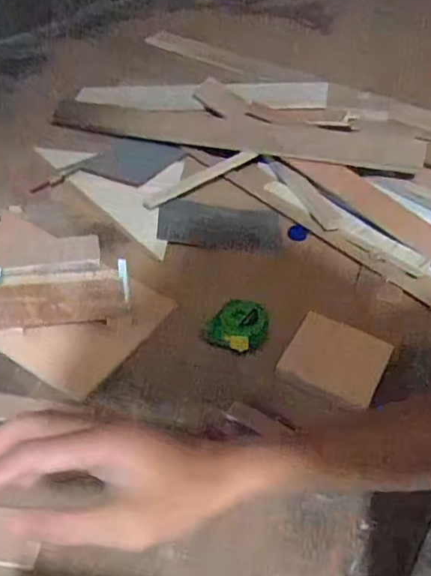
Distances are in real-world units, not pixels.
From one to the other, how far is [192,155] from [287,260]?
30.1 centimetres

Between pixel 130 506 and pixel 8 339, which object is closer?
pixel 130 506

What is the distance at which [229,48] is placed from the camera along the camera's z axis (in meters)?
1.307

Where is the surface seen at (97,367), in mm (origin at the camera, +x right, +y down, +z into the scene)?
(-152, 103, 700)

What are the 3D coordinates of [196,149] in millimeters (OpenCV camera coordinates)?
(-35, -250, 983)

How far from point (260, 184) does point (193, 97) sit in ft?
0.856

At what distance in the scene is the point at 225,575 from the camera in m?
0.485

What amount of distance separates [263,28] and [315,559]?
108.3 cm

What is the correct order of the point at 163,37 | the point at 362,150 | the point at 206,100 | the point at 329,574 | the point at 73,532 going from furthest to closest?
the point at 163,37 > the point at 206,100 > the point at 362,150 > the point at 329,574 > the point at 73,532

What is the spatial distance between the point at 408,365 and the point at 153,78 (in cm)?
116.3

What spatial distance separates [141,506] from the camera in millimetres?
288

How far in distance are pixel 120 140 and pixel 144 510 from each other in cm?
85.7

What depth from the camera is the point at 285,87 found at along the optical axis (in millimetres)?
1060

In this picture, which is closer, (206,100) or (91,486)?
(91,486)

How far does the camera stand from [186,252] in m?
0.829

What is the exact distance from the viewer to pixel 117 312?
67.1 centimetres

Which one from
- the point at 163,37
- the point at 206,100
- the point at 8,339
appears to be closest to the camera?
the point at 8,339

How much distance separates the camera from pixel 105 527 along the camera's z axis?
28.3 cm

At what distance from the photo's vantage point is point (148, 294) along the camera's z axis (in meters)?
0.730

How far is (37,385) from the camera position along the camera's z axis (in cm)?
62.9

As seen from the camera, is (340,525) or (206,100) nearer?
(340,525)

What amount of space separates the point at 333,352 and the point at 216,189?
1.187 ft

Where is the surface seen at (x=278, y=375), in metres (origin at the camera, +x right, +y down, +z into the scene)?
(0.077, 0.107, 0.656)
